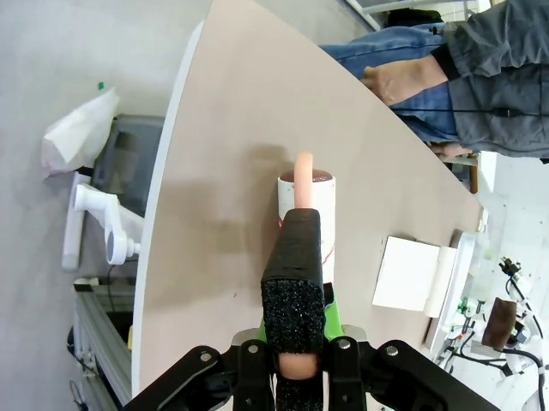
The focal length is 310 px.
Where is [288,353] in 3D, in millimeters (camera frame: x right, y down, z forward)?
(5, 51, 103)

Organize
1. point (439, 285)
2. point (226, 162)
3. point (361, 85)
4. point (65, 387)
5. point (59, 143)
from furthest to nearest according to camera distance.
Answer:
point (65, 387) > point (59, 143) > point (439, 285) > point (361, 85) > point (226, 162)

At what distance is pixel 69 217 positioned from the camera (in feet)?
2.801

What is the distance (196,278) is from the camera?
214 mm

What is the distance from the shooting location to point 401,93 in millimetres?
537

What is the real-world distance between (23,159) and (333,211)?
3.163ft

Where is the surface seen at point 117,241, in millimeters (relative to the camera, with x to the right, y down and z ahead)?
(-174, 35, 314)

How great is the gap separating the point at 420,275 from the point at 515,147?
377mm

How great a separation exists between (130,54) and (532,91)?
1.145 meters

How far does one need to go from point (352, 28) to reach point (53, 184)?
6.681 feet

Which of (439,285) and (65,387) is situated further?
(65,387)

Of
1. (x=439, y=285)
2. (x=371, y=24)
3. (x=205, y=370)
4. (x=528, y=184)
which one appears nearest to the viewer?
(x=205, y=370)

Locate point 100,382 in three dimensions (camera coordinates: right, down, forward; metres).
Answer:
(-0.550, 0.545, 0.771)

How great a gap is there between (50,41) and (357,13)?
200.4 centimetres

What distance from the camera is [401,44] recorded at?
0.550m

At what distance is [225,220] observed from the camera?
0.224 meters

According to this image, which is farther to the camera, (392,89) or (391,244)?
(392,89)

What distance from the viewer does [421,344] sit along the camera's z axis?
2.395 ft

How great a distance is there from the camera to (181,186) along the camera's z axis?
195 millimetres

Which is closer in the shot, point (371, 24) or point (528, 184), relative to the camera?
point (371, 24)

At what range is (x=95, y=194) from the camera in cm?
33.6

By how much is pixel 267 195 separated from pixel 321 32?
179.0cm

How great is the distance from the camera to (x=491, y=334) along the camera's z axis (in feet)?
2.570
